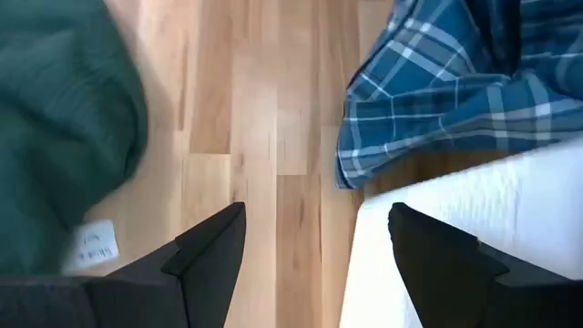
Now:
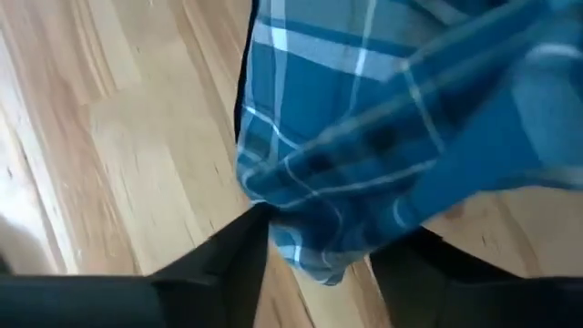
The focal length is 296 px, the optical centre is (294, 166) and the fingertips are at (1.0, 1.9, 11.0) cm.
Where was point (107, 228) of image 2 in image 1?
[219, 115]
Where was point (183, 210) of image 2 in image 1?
[271, 127]
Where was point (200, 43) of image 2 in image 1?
[320, 38]
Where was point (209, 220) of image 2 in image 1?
[284, 140]
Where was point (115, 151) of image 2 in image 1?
[244, 74]
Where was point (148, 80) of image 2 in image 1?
[281, 43]
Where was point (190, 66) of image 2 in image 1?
[309, 48]
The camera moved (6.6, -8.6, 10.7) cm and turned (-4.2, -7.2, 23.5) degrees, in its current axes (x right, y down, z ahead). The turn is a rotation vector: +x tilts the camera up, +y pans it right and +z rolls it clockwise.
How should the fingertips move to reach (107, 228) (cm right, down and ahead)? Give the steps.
Match in image 1: (219, 115)
Lens distortion: small
Corrected for the turn = (219, 115) rotated by (4.2, 7.2, -23.5) degrees = (238, 121)
Parallax in x = 238 - 107 = 131 px
Pixels from centre = 238 - 294 = -56 px
Depth = (focal length * move right - pixels from centre * move ahead) / parallax = (296 * 6.6 - (-56) * 10.7) / 131 = (1953.6 - (-599.2)) / 131 = 2552.8 / 131 = 19.5 cm
Right of the camera ~ -12.5 cm
Down from the camera ~ 4.1 cm
Offset = (right, down, depth) - fingertips = (-12.5, 4.1, 19.5) - (1.0, 1.9, 11.0) = (-13.5, 2.2, 8.5) cm
Between the fingers? no
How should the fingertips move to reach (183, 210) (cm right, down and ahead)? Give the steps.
Match in image 1: (271, 127)
Lens distortion: small
Corrected for the turn = (271, 127) rotated by (4.2, 7.2, -23.5) degrees = (289, 111)
Parallax in x = 289 - 183 = 106 px
Pixels from centre = 289 - 294 = -5 px
Depth = (focal length * move right - pixels from centre * move ahead) / parallax = (296 * 6.6 - (-5) * 10.7) / 106 = (1953.6 - (-53.5)) / 106 = 2007.1 / 106 = 18.9 cm
Right of the camera = (x - centre x) * depth / focal length = (183 - 294) * 18.9 / 296 = -7.1 cm
Down from the camera = (y - centre y) * depth / focal length = (210 - 166) * 18.9 / 296 = 2.8 cm
Offset = (right, down, depth) - fingertips = (-7.1, 2.8, 18.9) - (1.0, 1.9, 11.0) = (-8.1, 0.9, 7.9) cm
Between the fingers? no
